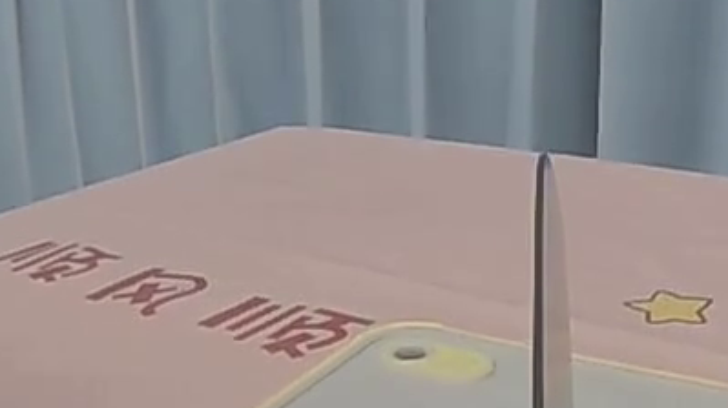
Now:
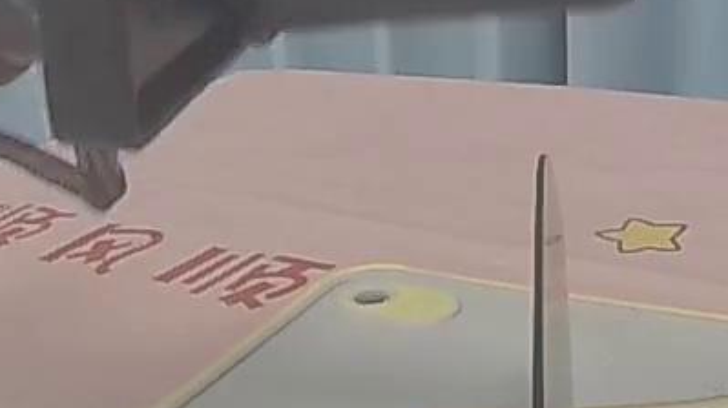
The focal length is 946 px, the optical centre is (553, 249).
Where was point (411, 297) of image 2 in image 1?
[448, 355]
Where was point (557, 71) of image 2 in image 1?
[588, 144]
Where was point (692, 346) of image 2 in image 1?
out of view
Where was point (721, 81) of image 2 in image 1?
out of view
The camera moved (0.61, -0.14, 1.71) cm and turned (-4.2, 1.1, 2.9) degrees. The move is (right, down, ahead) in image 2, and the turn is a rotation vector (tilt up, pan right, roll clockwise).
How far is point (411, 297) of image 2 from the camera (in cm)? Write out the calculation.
Match in image 1: (448, 355)
Lens distortion: small
With the camera's turn undone = (448, 355) rotated by (4.2, -1.1, -2.9) degrees = (434, 291)
Parallax in x = 434 - 411 = 23 px
Pixels from centre = 434 - 553 = -119 px
Depth = (focal length * move right - pixels from centre * move ahead) / parallax = (946 * 0.61 - (-119) * 1.71) / 23 = (577.06 - (-203.49)) / 23 = 780.55 / 23 = 33.9 cm
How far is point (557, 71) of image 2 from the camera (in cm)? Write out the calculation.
Match in image 1: (588, 144)
Lens distortion: small
With the camera's turn undone = (588, 144) rotated by (4.2, -1.1, -2.9) degrees = (563, 72)
Parallax in x = 563 - 557 = 6 px, too small to triangulate
Depth by eye ~ 113.5 cm
